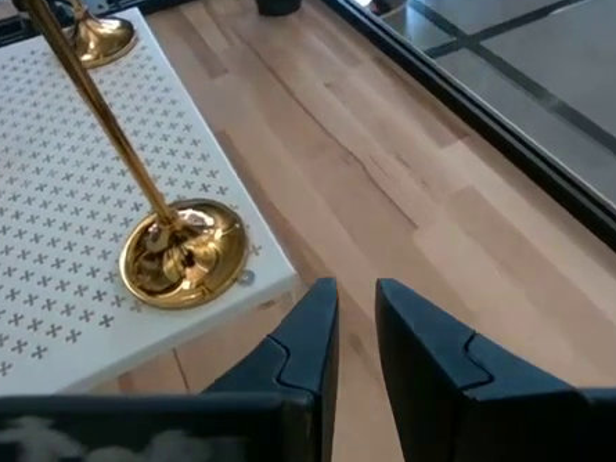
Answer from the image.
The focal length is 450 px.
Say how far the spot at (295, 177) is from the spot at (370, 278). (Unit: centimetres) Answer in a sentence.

The spot at (295, 177) and the spot at (370, 278) are 13.5 cm apart.

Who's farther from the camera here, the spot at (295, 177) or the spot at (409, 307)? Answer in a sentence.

As for the spot at (295, 177) and the spot at (409, 307), the farther away is the spot at (295, 177).

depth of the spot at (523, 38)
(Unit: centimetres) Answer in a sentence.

The camera sees the spot at (523, 38) at a depth of 198.0 cm.

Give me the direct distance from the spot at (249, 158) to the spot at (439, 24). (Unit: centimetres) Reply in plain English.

Straight-line distance, the spot at (249, 158) to the spot at (439, 24): 196.5 cm.

